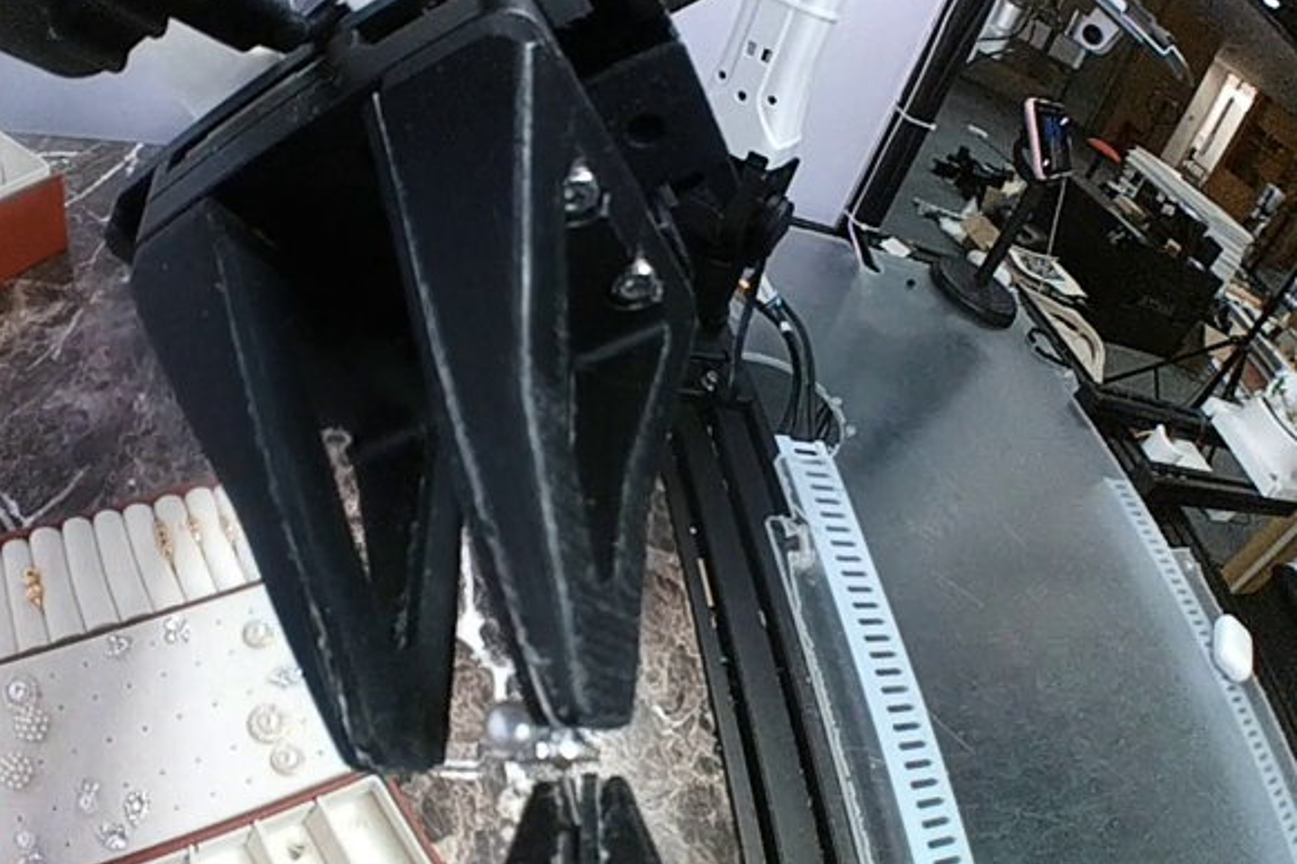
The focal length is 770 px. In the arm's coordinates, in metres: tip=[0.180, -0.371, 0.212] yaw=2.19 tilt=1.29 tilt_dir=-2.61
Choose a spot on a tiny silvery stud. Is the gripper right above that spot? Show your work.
Tiny silvery stud: at (507, 726)
Spot straight below the gripper: below the picture
Error right in the picture ≈ -0.014 m
Error up in the picture ≈ 0.003 m
Picture right, in the arm's axes = (cos(yaw), sin(yaw)) = (cos(2.19), sin(2.19)) = (-0.580, 0.814)
Picture up, in the arm's axes = (-sin(yaw), cos(yaw)) = (-0.814, -0.580)
Move = error right × picture right + error up × picture up = -0.014 × (-0.580, 0.814) + 0.003 × (-0.814, -0.580) = (0.006, -0.013) m
New position = tip + move = (0.180, -0.371) + (0.006, -0.013) = (0.186, -0.384) m
Distance to move = √(0.006² + (-0.013)²) = 0.014 m
Lined up (within 0.02 m)? 0.014 < 0.02, so yes
